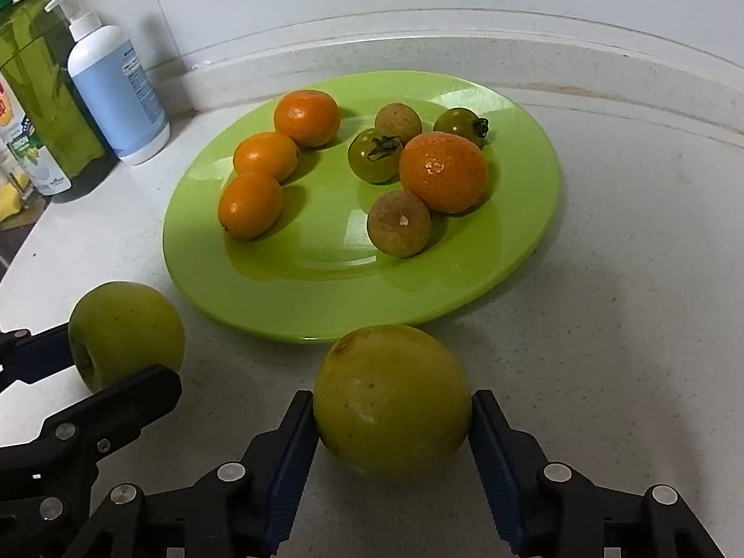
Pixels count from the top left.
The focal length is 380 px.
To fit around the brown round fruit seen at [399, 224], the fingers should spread 3 cm.
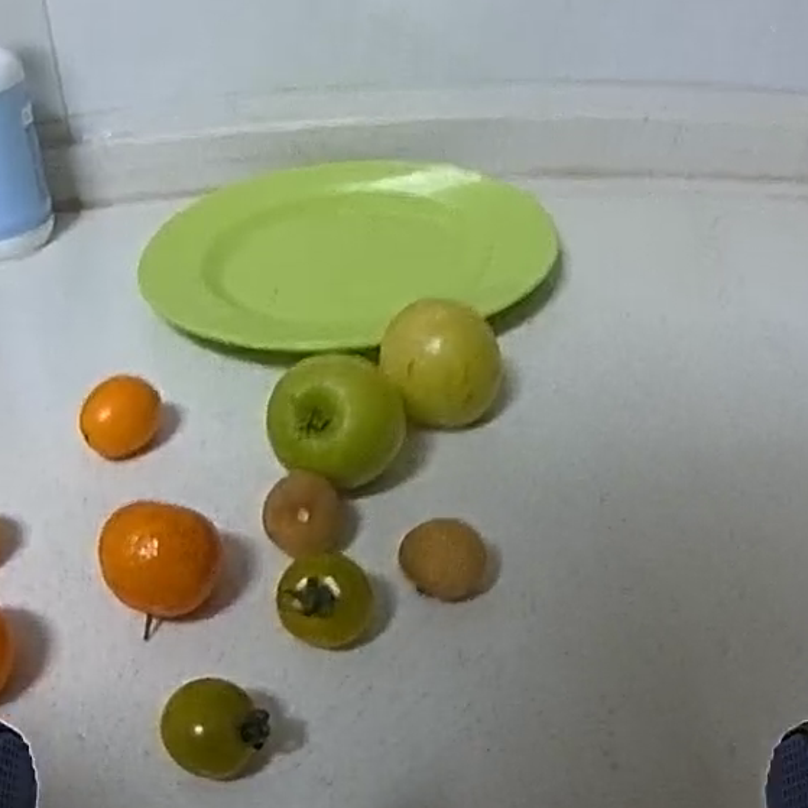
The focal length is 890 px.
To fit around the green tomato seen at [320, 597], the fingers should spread 3 cm.
